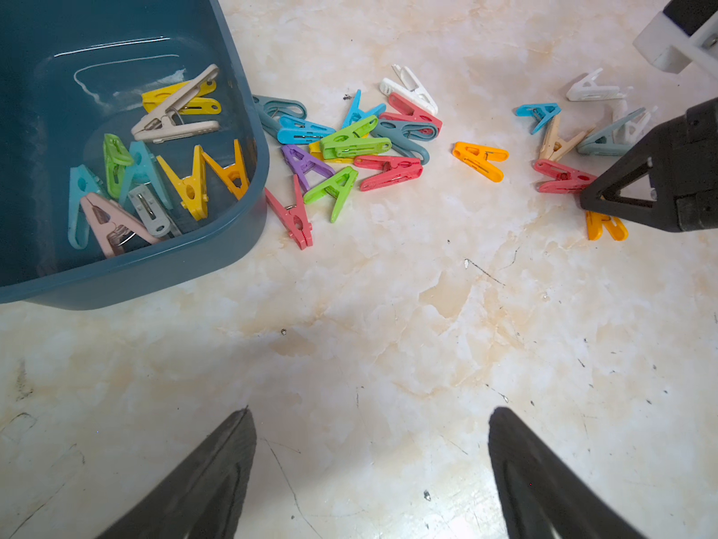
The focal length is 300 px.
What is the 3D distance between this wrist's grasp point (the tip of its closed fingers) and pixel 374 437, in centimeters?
10.1

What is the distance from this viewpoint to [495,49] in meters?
0.33

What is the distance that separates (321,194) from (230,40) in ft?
0.36

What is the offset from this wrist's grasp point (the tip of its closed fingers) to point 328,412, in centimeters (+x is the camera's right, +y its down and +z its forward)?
(-2.1, 3.4, 9.0)

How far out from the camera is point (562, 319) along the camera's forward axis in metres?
0.23

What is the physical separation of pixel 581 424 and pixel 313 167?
0.26 meters

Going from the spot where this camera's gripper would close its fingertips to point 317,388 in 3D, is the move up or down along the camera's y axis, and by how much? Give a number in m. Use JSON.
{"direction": "down", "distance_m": 0.022}

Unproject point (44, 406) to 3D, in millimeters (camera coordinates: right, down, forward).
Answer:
(-173, 71, 172)

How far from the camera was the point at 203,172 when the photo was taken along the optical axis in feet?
0.73

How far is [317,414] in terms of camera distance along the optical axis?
186 mm

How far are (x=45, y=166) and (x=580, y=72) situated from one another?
514mm

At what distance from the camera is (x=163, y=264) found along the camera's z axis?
0.513 ft

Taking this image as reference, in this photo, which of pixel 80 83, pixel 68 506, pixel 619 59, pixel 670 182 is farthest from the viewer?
pixel 619 59

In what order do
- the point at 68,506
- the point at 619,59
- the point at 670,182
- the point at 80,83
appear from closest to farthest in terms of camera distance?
the point at 68,506 < the point at 670,182 < the point at 80,83 < the point at 619,59

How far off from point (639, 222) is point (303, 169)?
0.25 m

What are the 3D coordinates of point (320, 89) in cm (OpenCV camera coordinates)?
(-3.6, -15.8, 27.9)

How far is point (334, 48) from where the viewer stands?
0.30 meters

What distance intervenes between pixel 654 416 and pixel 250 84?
40.3cm

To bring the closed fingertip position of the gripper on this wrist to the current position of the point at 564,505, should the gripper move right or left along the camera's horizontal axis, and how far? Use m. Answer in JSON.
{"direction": "right", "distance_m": 0.040}

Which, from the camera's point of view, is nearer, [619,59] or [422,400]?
[422,400]

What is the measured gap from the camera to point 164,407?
178 mm

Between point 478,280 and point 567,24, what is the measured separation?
374 mm

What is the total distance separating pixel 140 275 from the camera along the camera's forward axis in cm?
15.8

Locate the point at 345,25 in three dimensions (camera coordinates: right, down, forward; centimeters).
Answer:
(-1.4, -24.4, 31.6)

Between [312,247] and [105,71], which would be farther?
[105,71]

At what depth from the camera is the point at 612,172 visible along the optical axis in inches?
9.03
